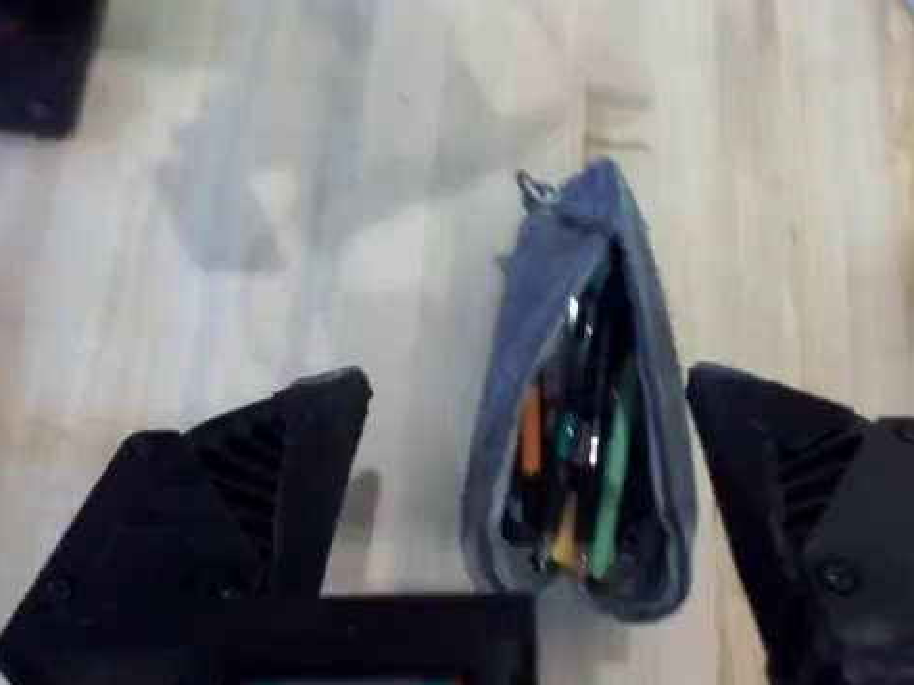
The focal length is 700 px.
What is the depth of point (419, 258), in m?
0.408
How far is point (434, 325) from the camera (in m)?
0.401
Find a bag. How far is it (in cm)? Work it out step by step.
Position in the image: (578, 415)
Edges: (578, 171), (578, 576)
Size in the image = 576 - 171 = 405 px
Physical size ~ 21.5 cm
Distance from the camera = focal length * physical size / size in the image = 700 * 21.5 / 405 = 37.2 cm
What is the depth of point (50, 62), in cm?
38.6
